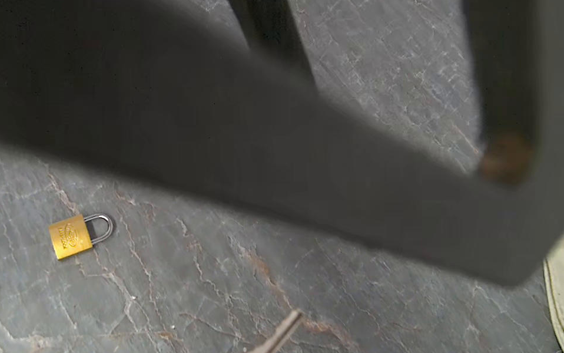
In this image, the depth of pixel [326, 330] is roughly 31.0 cm.
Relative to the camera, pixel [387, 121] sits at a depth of 42.4 cm.
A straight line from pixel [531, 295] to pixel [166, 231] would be 33.7 cm long.
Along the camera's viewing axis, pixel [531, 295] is 39.9 cm out.
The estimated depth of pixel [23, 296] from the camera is 23.7 cm.
